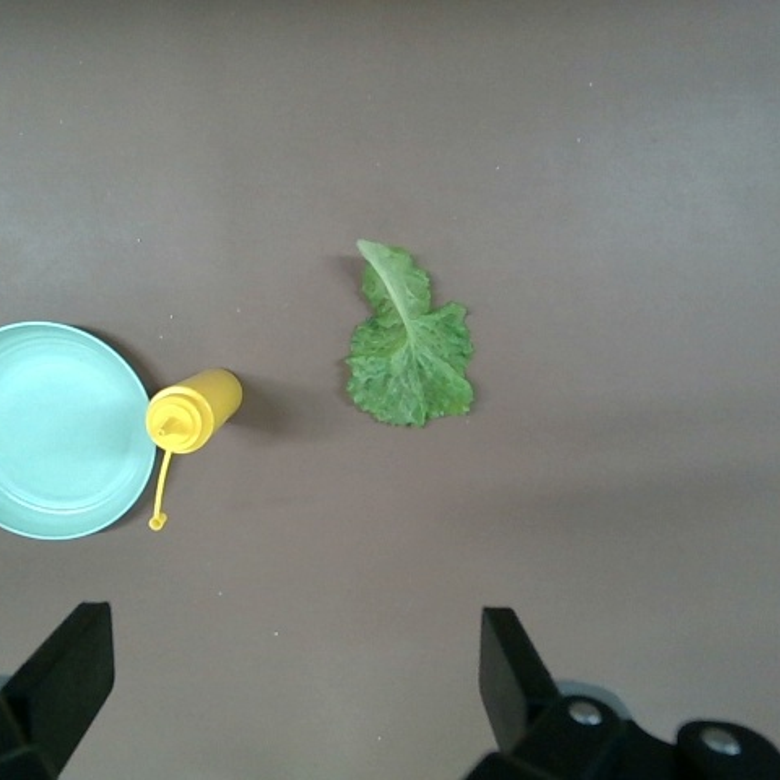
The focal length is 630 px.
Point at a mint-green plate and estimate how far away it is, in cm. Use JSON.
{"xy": [44, 446], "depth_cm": 57.6}
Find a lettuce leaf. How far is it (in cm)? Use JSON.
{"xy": [413, 348], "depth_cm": 54.3}
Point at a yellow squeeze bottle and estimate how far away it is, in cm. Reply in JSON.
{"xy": [194, 407], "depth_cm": 42.2}
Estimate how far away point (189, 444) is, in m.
0.429
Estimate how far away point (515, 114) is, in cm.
53.3
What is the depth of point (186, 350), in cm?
56.7
